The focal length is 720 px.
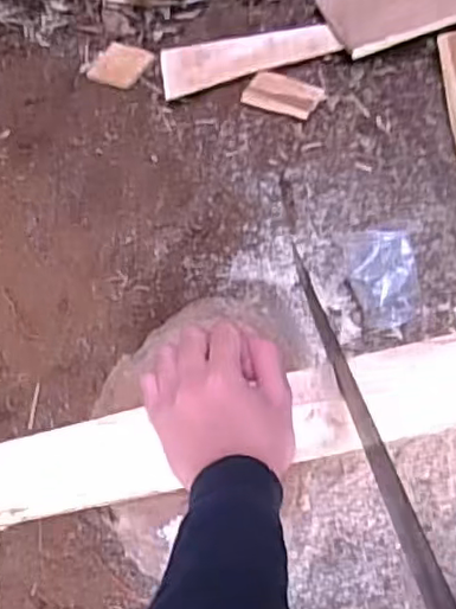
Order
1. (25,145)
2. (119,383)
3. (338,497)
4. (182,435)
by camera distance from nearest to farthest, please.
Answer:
(182,435) → (119,383) → (338,497) → (25,145)

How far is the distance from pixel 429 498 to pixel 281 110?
407 millimetres

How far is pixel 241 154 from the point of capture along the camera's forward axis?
2.417 ft

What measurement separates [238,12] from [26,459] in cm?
57.3

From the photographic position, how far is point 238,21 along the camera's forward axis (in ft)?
2.745

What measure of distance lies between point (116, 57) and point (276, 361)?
1.598 ft

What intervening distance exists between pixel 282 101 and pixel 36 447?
1.402ft

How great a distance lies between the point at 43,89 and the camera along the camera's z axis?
807 millimetres

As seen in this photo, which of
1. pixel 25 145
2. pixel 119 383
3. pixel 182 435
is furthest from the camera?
pixel 25 145

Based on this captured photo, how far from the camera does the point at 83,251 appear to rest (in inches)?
28.29

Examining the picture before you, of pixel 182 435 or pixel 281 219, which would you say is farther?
pixel 281 219

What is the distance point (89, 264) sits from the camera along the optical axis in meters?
0.714

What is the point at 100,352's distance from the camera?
0.712 metres

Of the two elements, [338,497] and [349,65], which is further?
[349,65]

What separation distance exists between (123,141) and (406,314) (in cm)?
33.9

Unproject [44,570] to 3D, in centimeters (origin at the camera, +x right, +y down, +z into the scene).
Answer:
(-20.0, 28.9, 74.9)

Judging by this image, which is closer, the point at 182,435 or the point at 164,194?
the point at 182,435

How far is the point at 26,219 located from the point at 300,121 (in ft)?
0.964

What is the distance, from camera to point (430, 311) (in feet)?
2.257

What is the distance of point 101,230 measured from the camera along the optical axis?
71.8 cm

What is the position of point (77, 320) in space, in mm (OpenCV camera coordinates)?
(-152, 17, 715)

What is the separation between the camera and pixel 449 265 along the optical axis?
0.699 m

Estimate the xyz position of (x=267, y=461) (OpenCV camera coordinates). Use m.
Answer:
(0.025, 0.104, 0.469)
